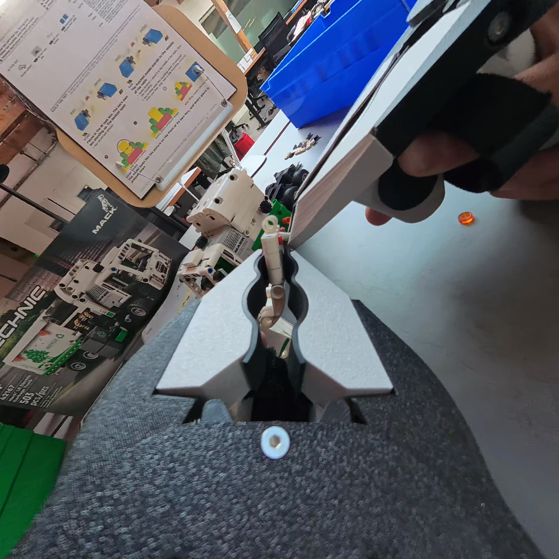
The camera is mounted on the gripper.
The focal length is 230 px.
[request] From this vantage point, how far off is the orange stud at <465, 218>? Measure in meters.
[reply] 0.15
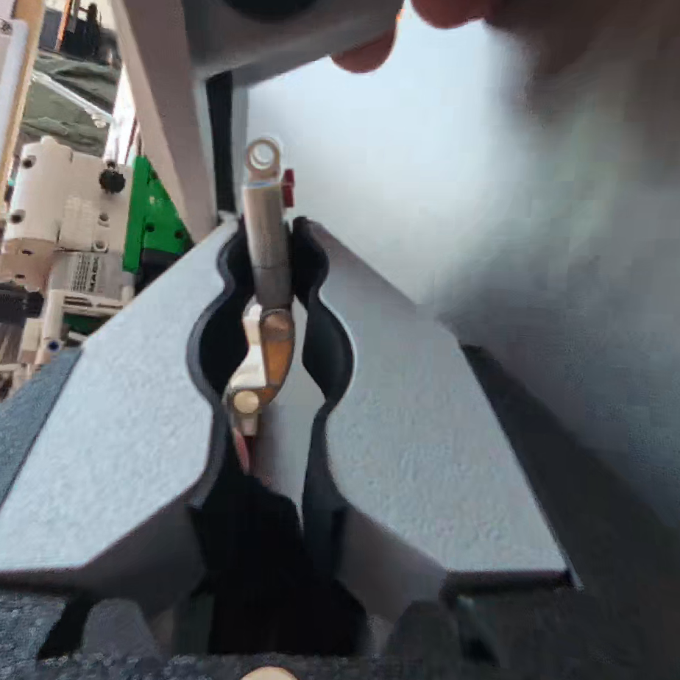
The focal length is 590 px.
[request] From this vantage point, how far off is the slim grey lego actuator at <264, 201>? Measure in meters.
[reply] 0.11
